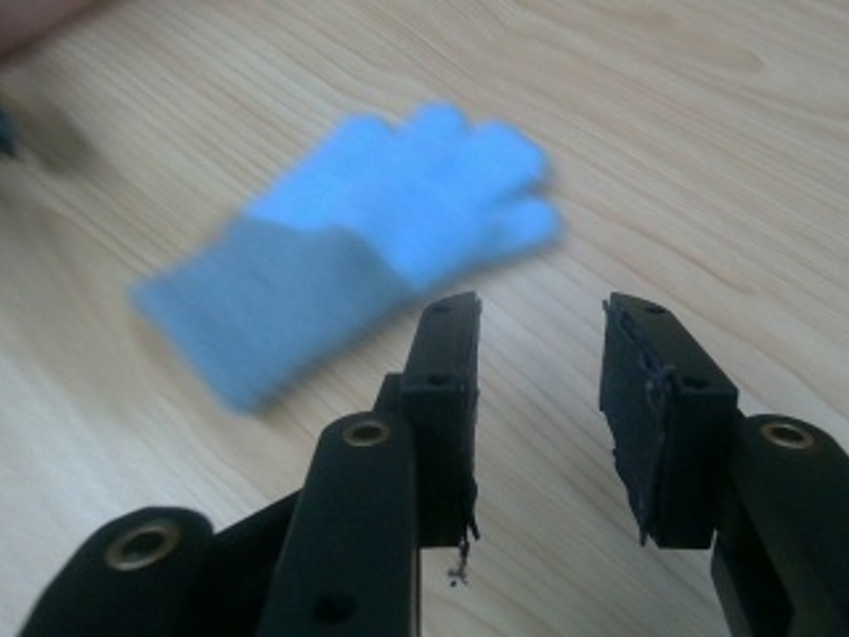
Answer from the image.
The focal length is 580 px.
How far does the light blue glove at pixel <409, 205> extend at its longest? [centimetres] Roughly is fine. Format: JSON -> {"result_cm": 13}
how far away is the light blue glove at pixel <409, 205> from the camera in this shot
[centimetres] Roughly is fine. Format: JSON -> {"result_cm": 18}
